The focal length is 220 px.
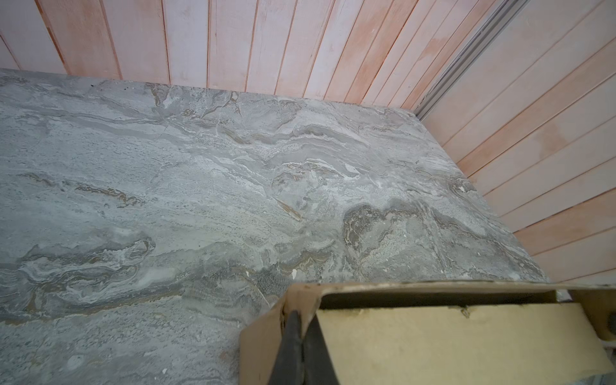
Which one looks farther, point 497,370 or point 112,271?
point 112,271

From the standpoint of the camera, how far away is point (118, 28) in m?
0.32

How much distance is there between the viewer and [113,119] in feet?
1.04

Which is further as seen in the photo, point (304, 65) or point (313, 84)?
point (313, 84)

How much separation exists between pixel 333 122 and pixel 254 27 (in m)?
0.24

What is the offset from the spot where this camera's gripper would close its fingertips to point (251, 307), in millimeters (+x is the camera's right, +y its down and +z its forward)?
(-58, 69, 161)

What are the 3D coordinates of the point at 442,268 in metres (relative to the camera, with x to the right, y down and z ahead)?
(0.263, 0.122, 0.401)

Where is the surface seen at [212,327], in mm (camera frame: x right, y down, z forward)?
(-95, 129, 230)

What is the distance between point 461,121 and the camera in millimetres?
686

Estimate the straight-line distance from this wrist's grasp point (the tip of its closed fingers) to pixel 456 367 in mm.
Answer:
94

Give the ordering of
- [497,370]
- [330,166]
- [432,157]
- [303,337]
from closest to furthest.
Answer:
[303,337]
[497,370]
[330,166]
[432,157]

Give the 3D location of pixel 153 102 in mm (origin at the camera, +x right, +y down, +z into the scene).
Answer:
(-247, -150, 361)

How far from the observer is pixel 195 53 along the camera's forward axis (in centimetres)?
38.3

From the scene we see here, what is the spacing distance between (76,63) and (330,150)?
43.8 cm

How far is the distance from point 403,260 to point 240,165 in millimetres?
319

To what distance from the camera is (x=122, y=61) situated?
1.152ft

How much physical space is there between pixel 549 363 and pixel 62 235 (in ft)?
1.41

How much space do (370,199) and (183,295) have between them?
34.2cm

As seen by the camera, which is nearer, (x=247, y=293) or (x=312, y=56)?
(x=247, y=293)

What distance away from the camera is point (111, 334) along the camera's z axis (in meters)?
0.20

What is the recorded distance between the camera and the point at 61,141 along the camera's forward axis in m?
0.28

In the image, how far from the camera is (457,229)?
1.582 feet

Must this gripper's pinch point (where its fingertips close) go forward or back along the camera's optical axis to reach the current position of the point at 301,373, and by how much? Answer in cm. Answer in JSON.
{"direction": "back", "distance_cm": 2.8}

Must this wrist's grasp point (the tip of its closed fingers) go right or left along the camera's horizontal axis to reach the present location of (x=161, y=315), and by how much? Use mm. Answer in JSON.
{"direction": "left", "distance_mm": 142}

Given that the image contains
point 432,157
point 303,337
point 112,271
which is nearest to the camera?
point 303,337

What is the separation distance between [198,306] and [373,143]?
1.609 ft

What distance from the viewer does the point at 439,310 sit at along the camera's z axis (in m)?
0.13
